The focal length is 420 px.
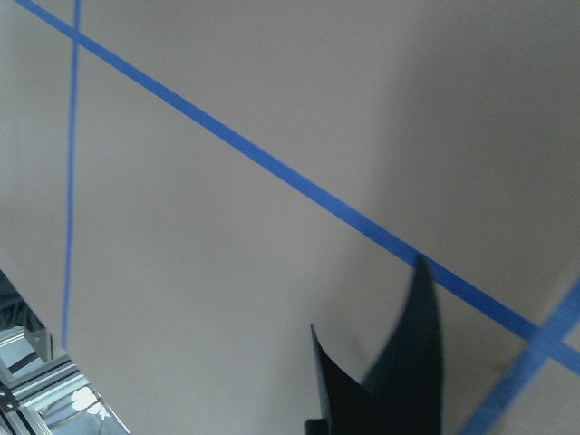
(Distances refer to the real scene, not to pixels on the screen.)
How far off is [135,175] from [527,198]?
285 millimetres

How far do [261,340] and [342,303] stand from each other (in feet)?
0.26

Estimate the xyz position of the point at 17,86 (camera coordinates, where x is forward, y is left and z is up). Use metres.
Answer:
(0.443, 0.290, 0.138)

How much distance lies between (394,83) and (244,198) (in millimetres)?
123

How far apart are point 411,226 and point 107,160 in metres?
0.28

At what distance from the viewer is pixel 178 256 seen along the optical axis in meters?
0.33

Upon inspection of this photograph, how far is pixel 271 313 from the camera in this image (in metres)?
0.28

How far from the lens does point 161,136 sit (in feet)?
1.03

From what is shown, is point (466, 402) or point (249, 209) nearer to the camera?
point (466, 402)

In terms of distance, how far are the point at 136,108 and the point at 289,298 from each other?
0.19m

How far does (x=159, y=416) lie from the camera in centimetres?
41.6

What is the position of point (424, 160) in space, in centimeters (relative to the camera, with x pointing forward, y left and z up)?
(19.9, -6.4, 2.6)

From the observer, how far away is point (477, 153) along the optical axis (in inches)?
7.24

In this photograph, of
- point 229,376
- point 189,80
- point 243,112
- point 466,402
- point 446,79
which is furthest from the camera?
point 229,376

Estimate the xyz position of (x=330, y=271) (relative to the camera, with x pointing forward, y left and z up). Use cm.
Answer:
(24.7, -2.4, -3.3)

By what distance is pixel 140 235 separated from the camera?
0.36 m

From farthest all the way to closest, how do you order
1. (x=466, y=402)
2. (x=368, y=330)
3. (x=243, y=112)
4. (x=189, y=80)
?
1. (x=189, y=80)
2. (x=243, y=112)
3. (x=368, y=330)
4. (x=466, y=402)

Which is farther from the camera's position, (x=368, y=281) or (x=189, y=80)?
(x=189, y=80)

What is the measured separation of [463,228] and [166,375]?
31.0cm

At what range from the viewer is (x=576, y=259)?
0.17 meters

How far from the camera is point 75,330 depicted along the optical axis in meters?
0.50

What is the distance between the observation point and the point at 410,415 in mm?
141

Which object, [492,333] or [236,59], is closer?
[492,333]
